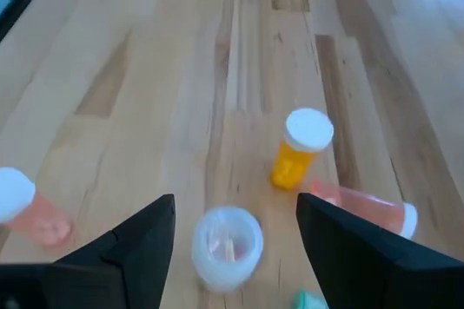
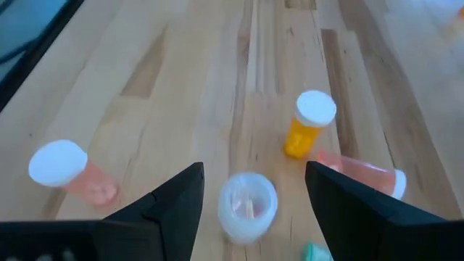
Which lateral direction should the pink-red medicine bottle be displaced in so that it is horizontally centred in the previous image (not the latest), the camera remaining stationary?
right
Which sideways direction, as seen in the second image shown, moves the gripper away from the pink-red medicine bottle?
right
